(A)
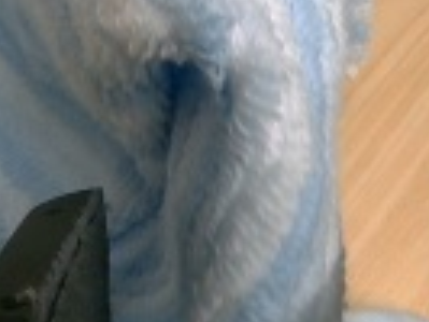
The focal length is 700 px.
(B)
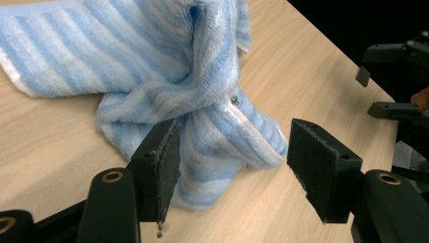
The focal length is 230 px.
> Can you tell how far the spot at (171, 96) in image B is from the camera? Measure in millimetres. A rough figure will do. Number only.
132
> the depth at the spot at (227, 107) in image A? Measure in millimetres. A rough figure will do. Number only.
99
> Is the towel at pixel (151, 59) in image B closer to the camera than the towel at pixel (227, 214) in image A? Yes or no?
No.
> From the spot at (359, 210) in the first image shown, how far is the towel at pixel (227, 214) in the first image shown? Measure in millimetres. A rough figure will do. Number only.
134
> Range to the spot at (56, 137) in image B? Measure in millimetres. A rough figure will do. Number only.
151
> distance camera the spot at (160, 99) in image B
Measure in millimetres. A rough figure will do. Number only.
139
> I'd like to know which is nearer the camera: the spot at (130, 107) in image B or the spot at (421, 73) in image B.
spot at (130, 107) in image B
